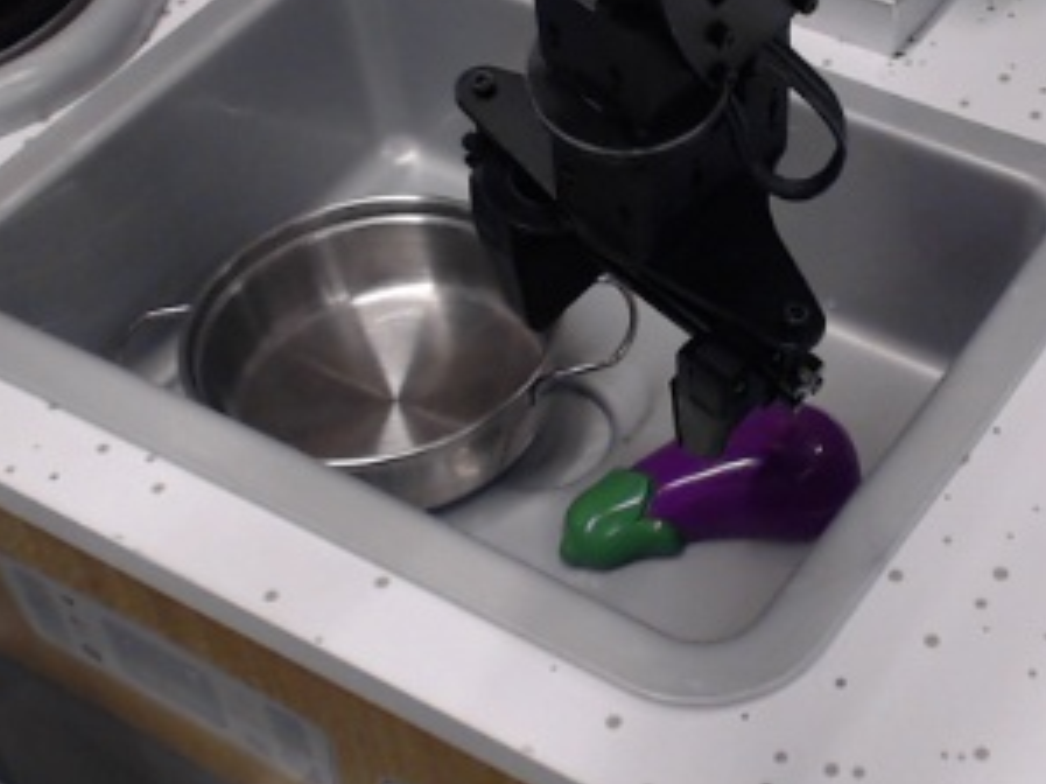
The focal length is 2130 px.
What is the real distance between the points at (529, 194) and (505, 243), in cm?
1.3
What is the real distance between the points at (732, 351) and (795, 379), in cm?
1.5
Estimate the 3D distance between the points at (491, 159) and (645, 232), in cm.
5.8
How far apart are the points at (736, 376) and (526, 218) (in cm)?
6.5
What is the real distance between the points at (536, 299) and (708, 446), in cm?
5.9
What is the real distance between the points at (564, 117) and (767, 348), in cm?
7.4
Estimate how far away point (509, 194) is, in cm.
47.2
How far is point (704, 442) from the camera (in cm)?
47.9
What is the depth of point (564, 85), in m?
0.413
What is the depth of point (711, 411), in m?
0.462
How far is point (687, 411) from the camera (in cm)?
47.2
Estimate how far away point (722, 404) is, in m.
0.457
